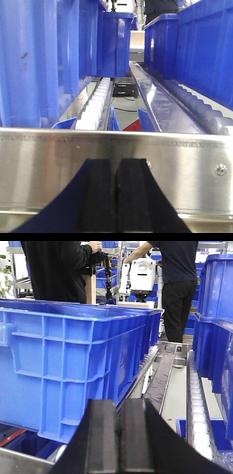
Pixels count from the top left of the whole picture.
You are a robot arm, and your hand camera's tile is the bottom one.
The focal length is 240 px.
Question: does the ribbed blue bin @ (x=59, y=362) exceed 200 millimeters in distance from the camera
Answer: yes

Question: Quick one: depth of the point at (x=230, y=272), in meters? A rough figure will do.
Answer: Estimated at 0.60 meters.

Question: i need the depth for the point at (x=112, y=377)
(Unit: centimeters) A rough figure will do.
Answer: The camera is 38 centimeters from the point at (x=112, y=377).

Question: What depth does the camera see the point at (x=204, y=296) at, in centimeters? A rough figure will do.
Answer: Estimated at 70 centimeters.

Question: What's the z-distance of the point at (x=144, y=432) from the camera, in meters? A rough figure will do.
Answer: The camera is 0.09 meters from the point at (x=144, y=432).

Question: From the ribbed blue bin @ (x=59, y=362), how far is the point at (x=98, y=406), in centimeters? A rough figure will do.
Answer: 19 centimeters or so.

